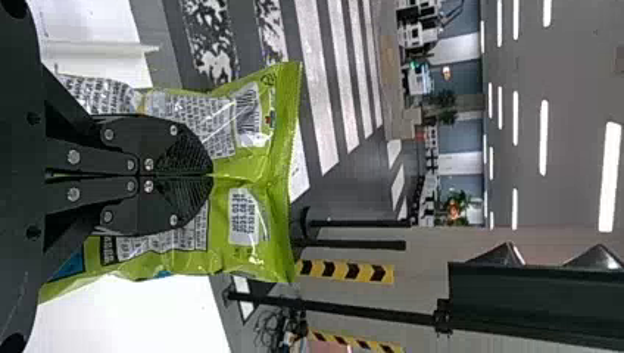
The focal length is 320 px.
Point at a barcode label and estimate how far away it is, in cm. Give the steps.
Pixel: (243, 203)
Endpoints: (245, 189), (245, 244)
Apparent span = 244 - 189 = 55 px
Actual span ~ 3.3 cm
Depth = focal length * actual span / apparent span = 320 * 3.3 / 55 = 19.2 cm
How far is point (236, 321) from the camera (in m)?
1.878
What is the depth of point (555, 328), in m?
1.220
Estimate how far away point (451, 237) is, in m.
2.625
